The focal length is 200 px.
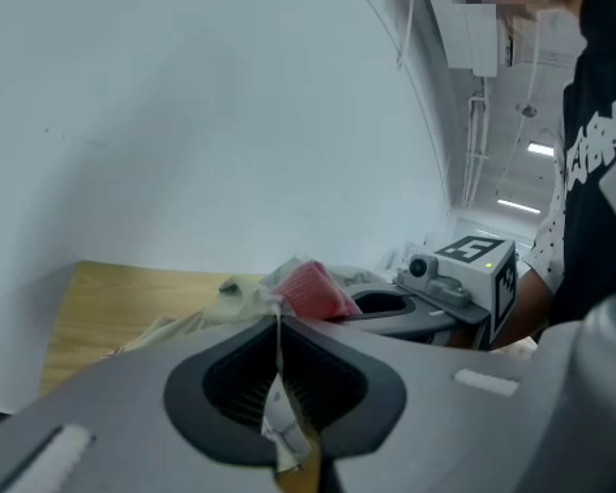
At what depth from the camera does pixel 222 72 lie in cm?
32.9

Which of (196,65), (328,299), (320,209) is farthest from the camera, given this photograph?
(320,209)

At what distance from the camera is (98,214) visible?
0.26 m

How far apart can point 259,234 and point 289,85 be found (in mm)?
472

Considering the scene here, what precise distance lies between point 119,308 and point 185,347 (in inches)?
13.06

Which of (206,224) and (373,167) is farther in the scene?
(373,167)

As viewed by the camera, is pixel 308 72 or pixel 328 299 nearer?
pixel 328 299

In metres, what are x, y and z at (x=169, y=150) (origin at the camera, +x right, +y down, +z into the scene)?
(-0.298, -0.203, 0.327)

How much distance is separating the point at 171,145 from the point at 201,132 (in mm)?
77

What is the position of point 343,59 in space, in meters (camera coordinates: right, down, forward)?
(0.172, -0.732, 0.577)

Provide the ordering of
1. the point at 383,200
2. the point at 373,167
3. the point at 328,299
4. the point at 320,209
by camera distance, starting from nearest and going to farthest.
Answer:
the point at 328,299 < the point at 320,209 < the point at 373,167 < the point at 383,200

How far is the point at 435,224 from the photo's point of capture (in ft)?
9.99

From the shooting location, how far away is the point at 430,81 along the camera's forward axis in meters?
1.37

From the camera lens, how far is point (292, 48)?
0.42 metres

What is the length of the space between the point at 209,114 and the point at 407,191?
5.016 feet

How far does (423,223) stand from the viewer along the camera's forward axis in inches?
88.80

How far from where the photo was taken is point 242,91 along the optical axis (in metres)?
0.39

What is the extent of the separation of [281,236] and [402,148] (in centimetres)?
110.4

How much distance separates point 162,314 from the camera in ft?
0.98

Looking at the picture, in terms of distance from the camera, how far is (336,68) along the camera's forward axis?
56.8 centimetres

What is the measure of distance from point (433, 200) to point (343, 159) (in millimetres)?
2248

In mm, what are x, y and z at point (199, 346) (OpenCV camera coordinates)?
(-44, 44, 72)

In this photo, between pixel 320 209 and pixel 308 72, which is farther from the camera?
pixel 320 209
